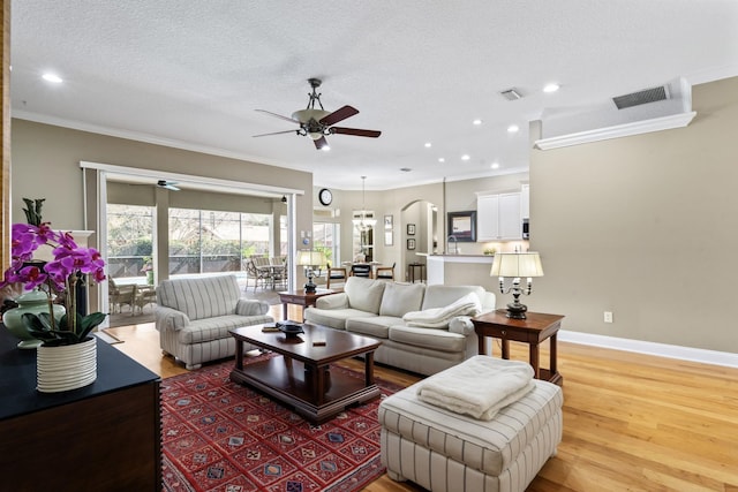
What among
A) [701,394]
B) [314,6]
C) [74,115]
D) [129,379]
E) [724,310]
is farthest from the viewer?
[74,115]

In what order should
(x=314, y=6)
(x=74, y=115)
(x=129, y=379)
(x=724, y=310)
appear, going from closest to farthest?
(x=129, y=379)
(x=314, y=6)
(x=724, y=310)
(x=74, y=115)

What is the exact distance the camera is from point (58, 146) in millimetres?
4789

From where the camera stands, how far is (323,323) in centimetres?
443

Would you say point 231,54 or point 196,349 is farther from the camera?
point 196,349

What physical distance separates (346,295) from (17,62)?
4.01 m

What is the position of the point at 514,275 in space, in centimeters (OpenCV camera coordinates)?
(129, 26, 327)

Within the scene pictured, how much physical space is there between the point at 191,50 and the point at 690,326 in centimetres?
557

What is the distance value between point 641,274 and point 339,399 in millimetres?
3736

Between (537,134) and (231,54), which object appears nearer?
(231,54)

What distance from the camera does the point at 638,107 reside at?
442cm

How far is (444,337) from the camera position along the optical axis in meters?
3.37

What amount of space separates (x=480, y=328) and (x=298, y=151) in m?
4.60

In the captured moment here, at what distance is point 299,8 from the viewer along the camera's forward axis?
8.40 ft

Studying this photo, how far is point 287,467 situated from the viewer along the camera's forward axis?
6.98 feet

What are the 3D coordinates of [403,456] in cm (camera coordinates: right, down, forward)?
(18, 110, 193)

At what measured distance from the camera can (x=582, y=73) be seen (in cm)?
355

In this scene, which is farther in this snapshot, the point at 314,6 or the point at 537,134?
the point at 537,134

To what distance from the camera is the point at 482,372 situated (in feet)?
7.17

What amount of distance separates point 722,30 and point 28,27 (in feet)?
17.4

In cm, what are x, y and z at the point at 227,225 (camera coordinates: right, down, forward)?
(-426, -63, 1116)

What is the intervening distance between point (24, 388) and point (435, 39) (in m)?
3.20

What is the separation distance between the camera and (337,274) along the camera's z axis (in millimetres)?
9750
